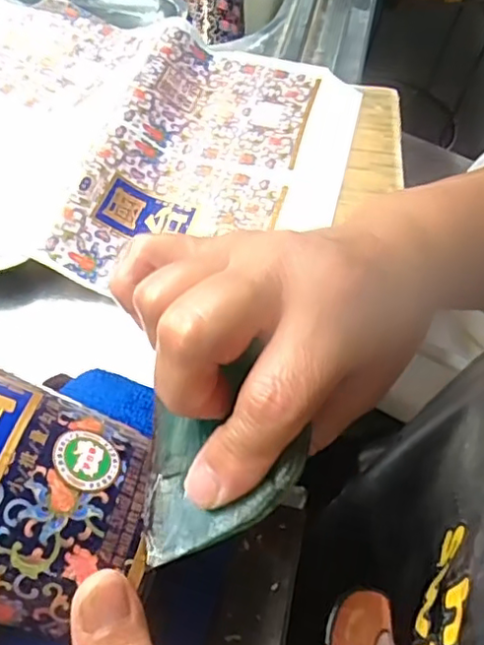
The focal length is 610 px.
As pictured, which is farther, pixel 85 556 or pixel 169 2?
pixel 169 2

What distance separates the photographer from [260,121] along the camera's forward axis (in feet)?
1.572

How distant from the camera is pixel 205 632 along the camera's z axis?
268 mm

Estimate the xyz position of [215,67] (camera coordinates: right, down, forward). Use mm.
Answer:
(-25, -225, 523)

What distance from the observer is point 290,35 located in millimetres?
563

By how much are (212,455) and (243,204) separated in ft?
0.881

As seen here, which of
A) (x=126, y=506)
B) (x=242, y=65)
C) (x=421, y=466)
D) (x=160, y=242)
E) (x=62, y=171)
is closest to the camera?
(x=126, y=506)

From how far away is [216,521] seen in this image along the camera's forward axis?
0.632ft

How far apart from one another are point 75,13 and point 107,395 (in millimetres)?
434

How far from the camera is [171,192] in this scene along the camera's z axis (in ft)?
1.413

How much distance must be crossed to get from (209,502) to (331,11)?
556 mm

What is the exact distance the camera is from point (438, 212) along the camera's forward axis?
261mm

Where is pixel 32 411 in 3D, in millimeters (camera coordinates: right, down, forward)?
(-73, 30, 207)

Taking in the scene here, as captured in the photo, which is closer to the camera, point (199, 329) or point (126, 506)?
point (199, 329)

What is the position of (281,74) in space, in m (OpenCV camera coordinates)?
(0.032, -0.215, 0.520)

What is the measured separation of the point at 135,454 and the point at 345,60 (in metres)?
0.452

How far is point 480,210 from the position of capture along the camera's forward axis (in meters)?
0.265

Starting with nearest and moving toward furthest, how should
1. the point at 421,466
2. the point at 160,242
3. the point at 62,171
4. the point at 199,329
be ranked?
the point at 199,329 → the point at 160,242 → the point at 421,466 → the point at 62,171

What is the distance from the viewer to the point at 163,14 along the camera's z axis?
0.532 m

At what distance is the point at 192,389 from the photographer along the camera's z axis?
7.27 inches

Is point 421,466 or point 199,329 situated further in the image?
point 421,466

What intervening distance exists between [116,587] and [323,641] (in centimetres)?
17.2

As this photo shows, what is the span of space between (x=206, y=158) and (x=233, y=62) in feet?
0.420
